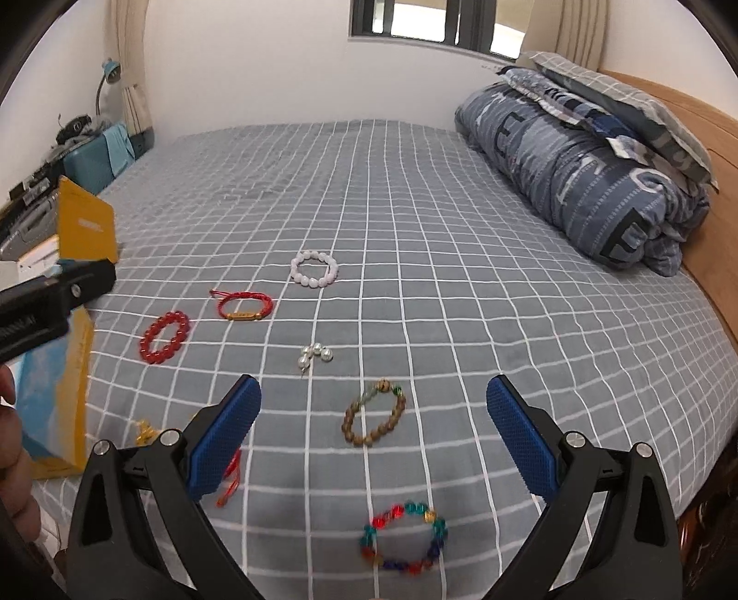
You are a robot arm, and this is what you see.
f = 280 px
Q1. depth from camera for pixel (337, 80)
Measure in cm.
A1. roughly 86.8 cm

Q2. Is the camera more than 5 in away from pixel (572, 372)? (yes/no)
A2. yes

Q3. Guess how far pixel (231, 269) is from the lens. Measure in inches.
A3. roughly 14.8 in

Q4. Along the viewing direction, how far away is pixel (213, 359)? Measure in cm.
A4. roughly 25.9 cm

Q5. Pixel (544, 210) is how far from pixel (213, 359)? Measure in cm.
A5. roughly 73.5 cm

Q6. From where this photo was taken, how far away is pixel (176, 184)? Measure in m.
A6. roughly 0.660 m

